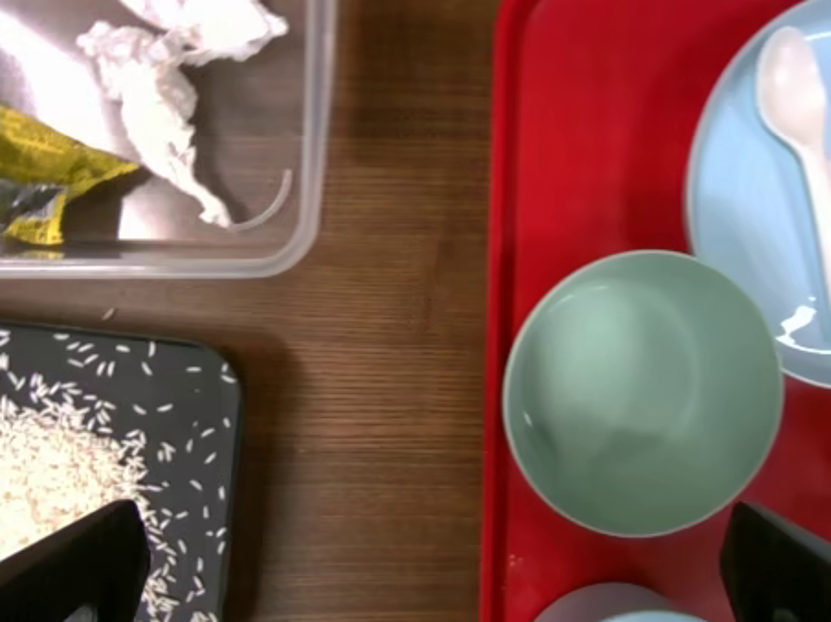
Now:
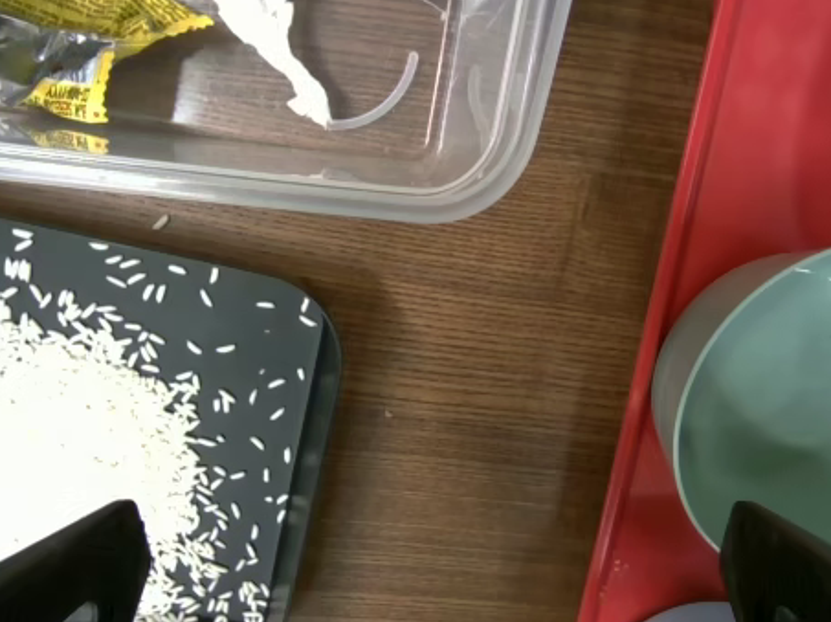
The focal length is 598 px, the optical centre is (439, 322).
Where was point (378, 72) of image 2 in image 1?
[264, 187]
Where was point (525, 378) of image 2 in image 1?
[410, 408]
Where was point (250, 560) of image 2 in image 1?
[198, 591]
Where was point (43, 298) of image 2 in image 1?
[18, 381]
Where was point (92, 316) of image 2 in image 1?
[57, 392]
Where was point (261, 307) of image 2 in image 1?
[190, 371]
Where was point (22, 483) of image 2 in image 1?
[2, 540]
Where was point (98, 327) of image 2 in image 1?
[62, 400]
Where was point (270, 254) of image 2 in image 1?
[195, 329]
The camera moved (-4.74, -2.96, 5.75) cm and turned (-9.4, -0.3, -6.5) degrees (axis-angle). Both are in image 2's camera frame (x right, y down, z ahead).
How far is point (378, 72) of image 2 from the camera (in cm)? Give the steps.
Same point in image 1: (264, 187)
Lens distortion: small
With the camera's turn undone = (264, 187) rotated by (9.4, 0.3, 6.5) degrees = (281, 59)
Disparity in x = 281 − 378 = -97 px
Pixels from centre = 281 − 439 = -158 px
Depth = (focal length × move right − pixels from centre × move ahead) ÷ disparity = (598 × (-4.74) − (-158) × 5.75) ÷ (-97) = (-2834.52 − (-908.5)) ÷ (-97) = -1926.02 ÷ (-97) = 19.9 cm
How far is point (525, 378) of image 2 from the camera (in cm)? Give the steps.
Same point in image 1: (410, 408)
Lens distortion: small
With the camera's turn undone = (410, 408) rotated by (9.4, 0.3, 6.5) degrees = (409, 306)
Disparity in x = 409 − 525 = -116 px
Pixels from centre = 409 − 439 = -30 px
Depth = (focal length × move right − pixels from centre × move ahead) ÷ disparity = (598 × (-4.74) − (-30) × 5.75) ÷ (-116) = (-2834.52 − (-172.5)) ÷ (-116) = -2662.02 ÷ (-116) = 22.9 cm
